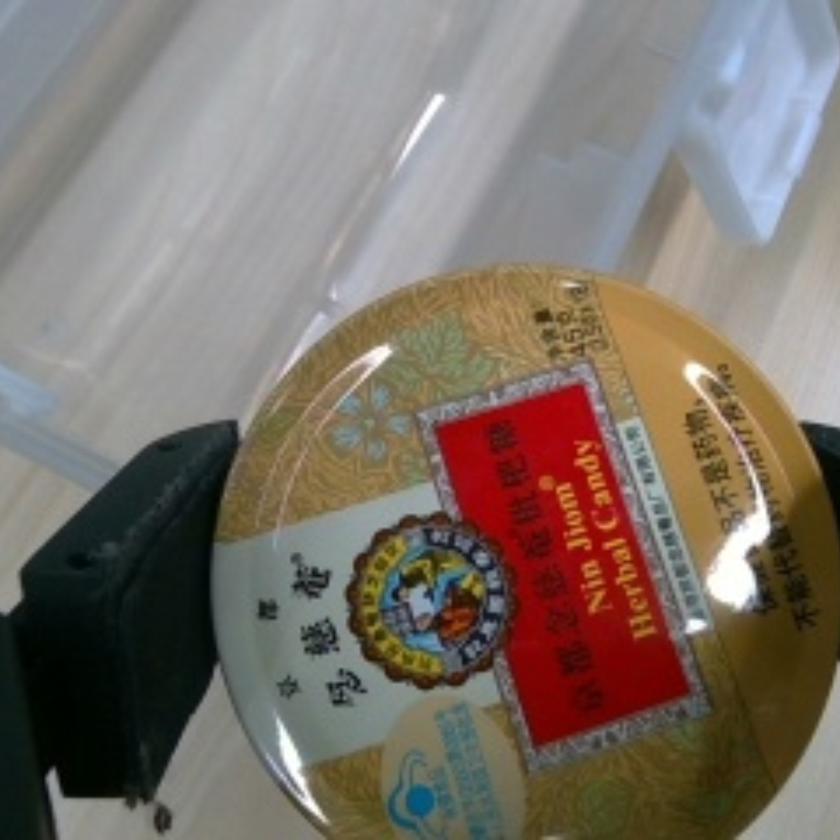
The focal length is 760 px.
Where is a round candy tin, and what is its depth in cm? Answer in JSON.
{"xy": [533, 586], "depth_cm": 7.8}
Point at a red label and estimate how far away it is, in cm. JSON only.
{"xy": [526, 460], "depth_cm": 8.0}
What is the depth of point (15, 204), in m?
0.258
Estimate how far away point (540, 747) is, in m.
0.077
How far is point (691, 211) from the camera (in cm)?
26.1
